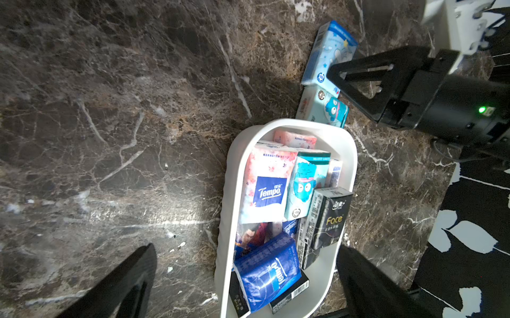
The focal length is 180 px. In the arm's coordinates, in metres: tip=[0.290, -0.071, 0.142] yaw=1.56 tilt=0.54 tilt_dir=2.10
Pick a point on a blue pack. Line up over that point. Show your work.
Blue pack: pixel (268, 270)
Going straight down, the gripper lands at: (199, 180)
Offset right in the image ≈ 0.056 m
Offset up in the image ≈ -0.087 m
Image right, in the arm's axes = (cos(yaw), sin(yaw)) = (cos(1.56), sin(1.56)) = (0.011, 1.000)
Image up, in the arm's axes = (-sin(yaw), cos(yaw)) = (-1.000, 0.011)
Move = offset right × image right + offset up × image up = 0.056 × (0.011, 1.000) + (-0.087) × (-1.000, 0.011) = (0.088, 0.055) m
Goal = tip + move = (0.290, -0.071) + (0.088, 0.055) = (0.378, -0.016) m
Distance to move = √(0.088² + 0.055²) = 0.104 m
Lined up before the move (within 0.02 m)? 0.104 ≥ 0.02, so no
